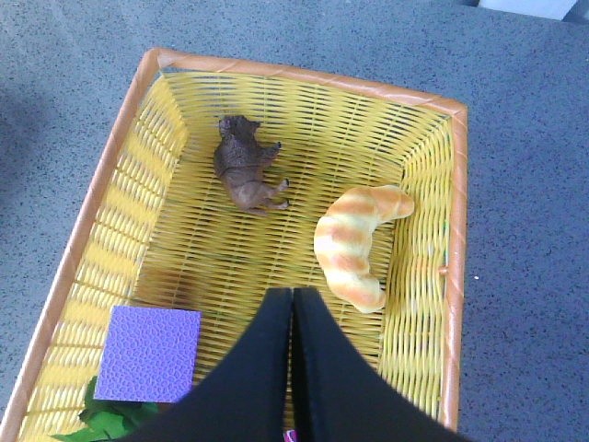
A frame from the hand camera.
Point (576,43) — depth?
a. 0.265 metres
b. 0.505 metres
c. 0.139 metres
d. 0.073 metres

b. 0.505 metres

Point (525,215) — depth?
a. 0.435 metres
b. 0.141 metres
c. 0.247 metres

a. 0.435 metres

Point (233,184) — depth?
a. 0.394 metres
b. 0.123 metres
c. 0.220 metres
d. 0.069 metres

a. 0.394 metres

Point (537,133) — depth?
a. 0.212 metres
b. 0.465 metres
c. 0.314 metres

b. 0.465 metres

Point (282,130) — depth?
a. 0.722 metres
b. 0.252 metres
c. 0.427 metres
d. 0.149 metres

c. 0.427 metres

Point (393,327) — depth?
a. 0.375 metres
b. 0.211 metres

a. 0.375 metres

